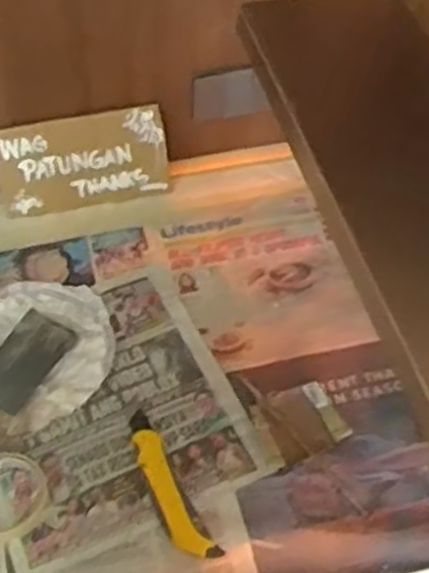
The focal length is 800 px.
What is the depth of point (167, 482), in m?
0.817
